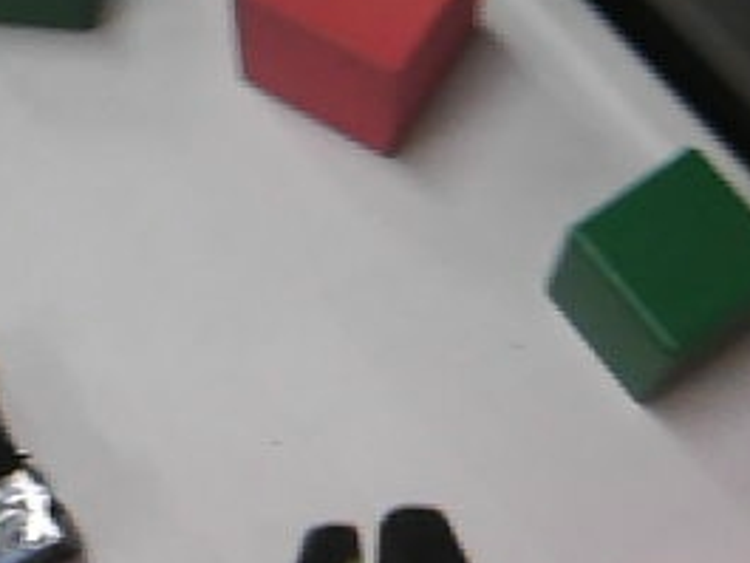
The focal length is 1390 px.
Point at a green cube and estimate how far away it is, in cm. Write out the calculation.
Pixel: (672, 264)
Endpoints: (583, 337), (746, 205)
Size in pixels = sqrt((746 - 583)**2 + (337 - 205)**2) = 210 px
True size ~ 6.4 cm
Distance from the camera = focal length * true size / size in pixels = 1390 * 6.4 / 210 = 42.4 cm
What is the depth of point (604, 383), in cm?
43.4
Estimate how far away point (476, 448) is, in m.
0.426
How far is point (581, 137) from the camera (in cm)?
46.4
